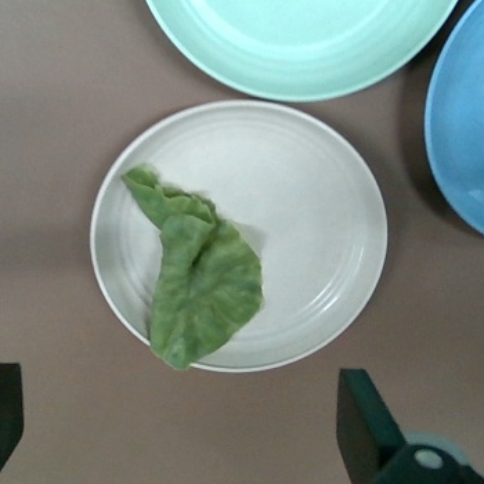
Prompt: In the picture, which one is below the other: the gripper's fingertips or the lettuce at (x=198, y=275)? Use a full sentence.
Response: In the picture, the gripper's fingertips are below the lettuce at (x=198, y=275).

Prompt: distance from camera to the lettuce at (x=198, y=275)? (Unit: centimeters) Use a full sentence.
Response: From the viewpoint of this photo, the lettuce at (x=198, y=275) is 37.1 cm away.

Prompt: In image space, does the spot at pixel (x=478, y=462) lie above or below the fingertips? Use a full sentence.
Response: The spot at pixel (x=478, y=462) appears below the fingertips in the picture.

